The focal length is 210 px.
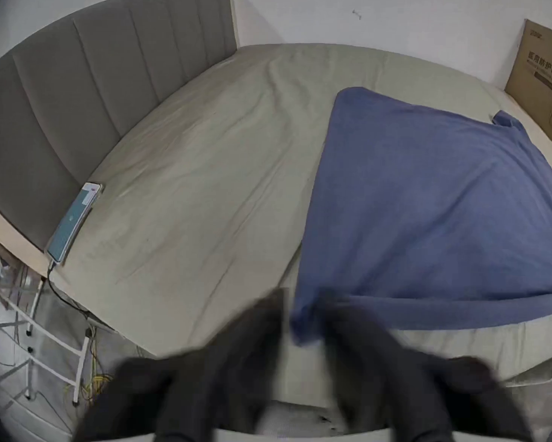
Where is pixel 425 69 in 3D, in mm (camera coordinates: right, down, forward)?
(561, -575, 539)

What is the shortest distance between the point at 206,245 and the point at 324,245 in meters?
0.13

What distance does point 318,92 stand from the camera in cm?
41.2

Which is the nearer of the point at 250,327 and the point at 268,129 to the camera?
the point at 250,327

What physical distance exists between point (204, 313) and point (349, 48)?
102.6cm

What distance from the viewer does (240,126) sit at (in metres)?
0.36

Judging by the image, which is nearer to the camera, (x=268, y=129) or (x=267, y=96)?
(x=268, y=129)

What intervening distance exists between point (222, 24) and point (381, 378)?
1.07 metres

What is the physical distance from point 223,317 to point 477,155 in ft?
1.54

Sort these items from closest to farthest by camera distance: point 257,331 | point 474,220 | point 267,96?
point 257,331, point 474,220, point 267,96

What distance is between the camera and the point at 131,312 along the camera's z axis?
194mm

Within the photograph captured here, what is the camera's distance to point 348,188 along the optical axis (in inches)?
9.90

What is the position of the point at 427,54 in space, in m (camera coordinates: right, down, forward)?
(0.704, -0.789, 0.623)

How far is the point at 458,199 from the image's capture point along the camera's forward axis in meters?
0.22

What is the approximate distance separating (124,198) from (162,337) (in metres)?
0.22

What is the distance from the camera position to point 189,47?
20.63 inches

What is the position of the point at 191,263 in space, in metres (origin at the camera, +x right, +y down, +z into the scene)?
(-0.092, 0.047, 0.222)

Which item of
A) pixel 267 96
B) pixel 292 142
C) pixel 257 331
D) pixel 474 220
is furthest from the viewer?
pixel 267 96

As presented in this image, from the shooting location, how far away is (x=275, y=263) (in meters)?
0.21

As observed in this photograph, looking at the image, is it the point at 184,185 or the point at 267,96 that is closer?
the point at 184,185

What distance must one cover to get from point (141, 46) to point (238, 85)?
299 mm

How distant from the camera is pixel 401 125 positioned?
316 mm

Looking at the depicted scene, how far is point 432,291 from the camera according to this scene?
16.5cm
